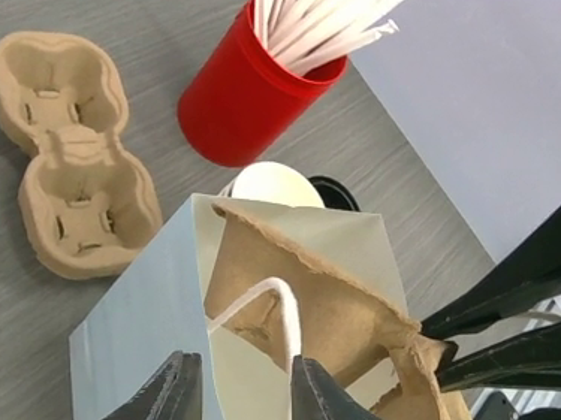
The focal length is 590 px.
Would packing the brown pulp cup carrier near x=87, y=195 away shrink the tally of items left of the gripper in the camera's view?
Answer: yes
Turned upside down by a half turn, would the image show the brown pulp cup carrier near x=87, y=195 in its left half?
Answer: no
